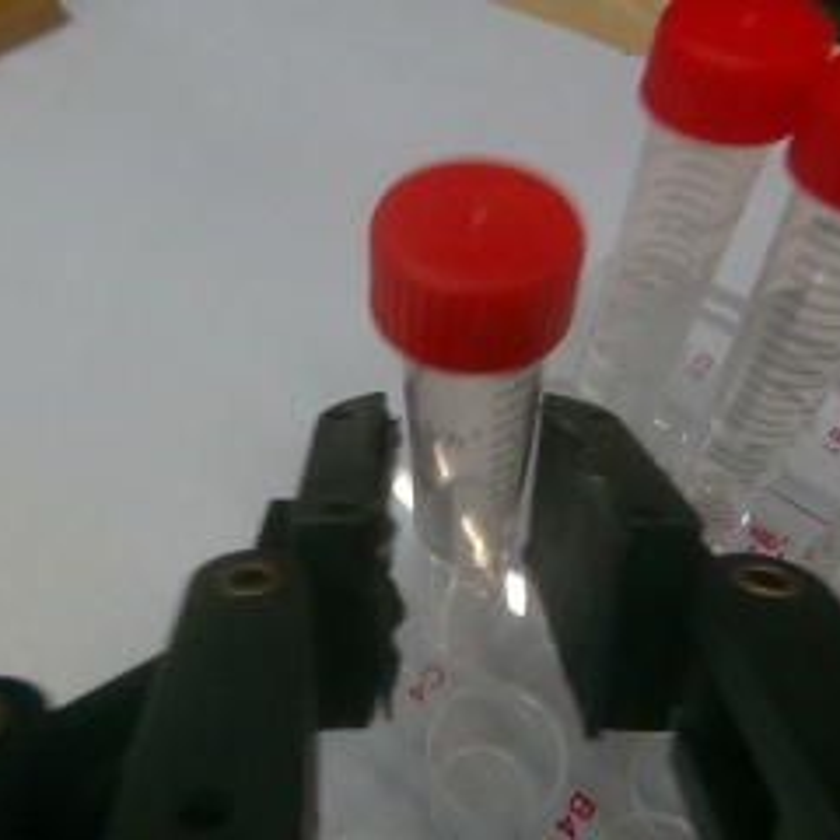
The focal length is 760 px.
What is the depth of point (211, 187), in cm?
28.1
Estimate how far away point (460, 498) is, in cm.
9.2
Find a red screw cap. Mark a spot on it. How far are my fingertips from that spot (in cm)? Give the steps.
Where the fingertips would meet: pixel (447, 463), depth ≈ 11.2 cm
Red screw cap: pixel (740, 50), depth ≈ 8.8 cm
Ahead = object depth − fingertip depth = 8.8 − 11.2 = -2.4 cm
Right of the fingertips ≈ 3.2 cm
Down from the fingertips ≈ -5.0 cm
Straight-line distance = √(ahead² + right² + down²) = √((-2.4)² + 3.2² + (-5.0)²) = 6.4 cm
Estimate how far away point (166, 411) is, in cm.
22.1
